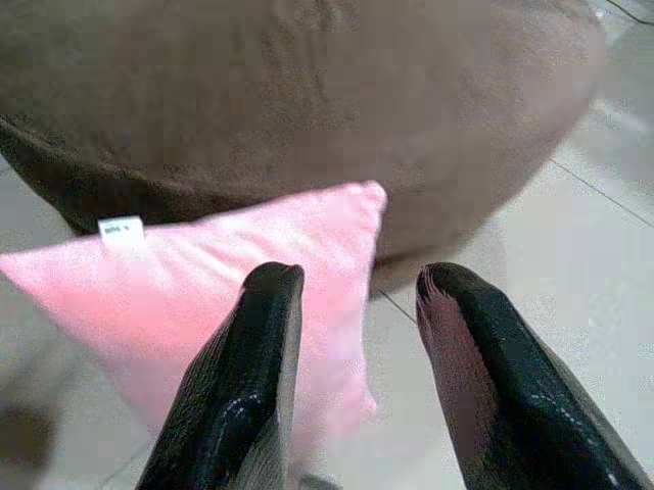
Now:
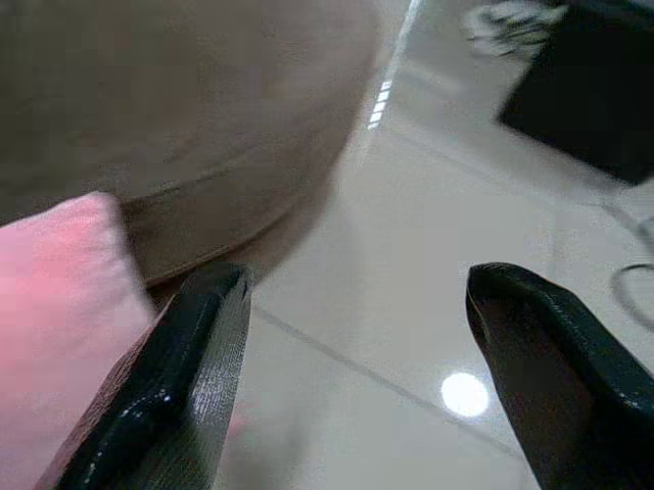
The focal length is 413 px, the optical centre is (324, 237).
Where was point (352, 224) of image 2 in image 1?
[503, 247]
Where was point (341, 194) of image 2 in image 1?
[497, 216]
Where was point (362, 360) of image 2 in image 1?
hidden
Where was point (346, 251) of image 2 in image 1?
[494, 273]
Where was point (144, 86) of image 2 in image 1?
[411, 95]
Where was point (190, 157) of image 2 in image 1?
[433, 163]
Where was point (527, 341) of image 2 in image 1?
on the gripper
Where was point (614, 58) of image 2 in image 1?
out of view
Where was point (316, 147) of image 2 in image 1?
[524, 171]
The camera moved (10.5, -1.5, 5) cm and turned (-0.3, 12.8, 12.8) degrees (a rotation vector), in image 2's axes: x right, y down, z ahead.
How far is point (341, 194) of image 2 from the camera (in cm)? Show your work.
Match in image 1: (497, 216)
Lens distortion: small
With the camera's turn undone = (497, 216) rotated by (0.3, -12.8, -12.8) degrees = (389, 190)
Shift in x = 389 - 341 = 48 px
Pixels from centre = 389 - 324 = 65 px
Depth = (focal length * move right - pixels from centre * move ahead) / shift = (413 * 10.5 - 65 * 5) / 48 = (4336.5 - 325) / 48 = 4011.5 / 48 = 83.6 cm
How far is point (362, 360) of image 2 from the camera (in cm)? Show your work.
Match in image 1: hidden, so can't triangulate
Estimated depth ~ 63.6 cm
